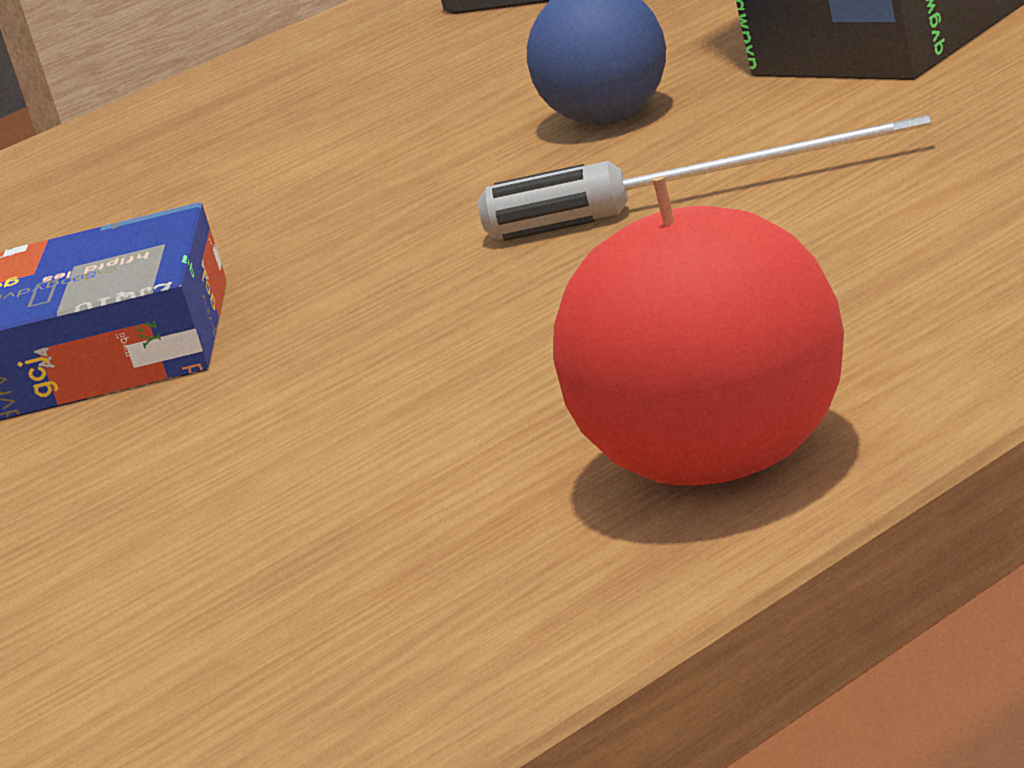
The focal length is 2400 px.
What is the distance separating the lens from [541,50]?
28.45 inches

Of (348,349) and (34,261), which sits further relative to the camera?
(34,261)

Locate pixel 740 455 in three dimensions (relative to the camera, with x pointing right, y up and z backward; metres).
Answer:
(0.046, -0.014, -0.485)

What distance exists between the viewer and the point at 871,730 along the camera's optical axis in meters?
1.924

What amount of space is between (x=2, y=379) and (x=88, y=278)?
36 mm

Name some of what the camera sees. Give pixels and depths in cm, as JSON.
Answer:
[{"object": "screwdriver", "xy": [609, 188], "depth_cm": 65.6}]

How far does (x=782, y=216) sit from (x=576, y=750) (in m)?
0.234

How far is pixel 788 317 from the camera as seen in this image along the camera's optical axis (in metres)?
0.479

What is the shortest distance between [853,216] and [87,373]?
20.5 cm

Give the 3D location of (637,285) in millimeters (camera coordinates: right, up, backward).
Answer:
(25, 20, -480)

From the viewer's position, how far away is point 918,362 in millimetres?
536

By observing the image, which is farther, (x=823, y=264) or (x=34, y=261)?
(x=34, y=261)

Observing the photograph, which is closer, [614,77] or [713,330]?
[713,330]

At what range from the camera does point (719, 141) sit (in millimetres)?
701

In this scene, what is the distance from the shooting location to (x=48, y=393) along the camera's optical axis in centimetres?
63.7

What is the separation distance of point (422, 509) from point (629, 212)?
0.539ft

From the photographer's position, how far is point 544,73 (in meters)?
0.724

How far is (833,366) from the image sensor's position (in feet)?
1.609
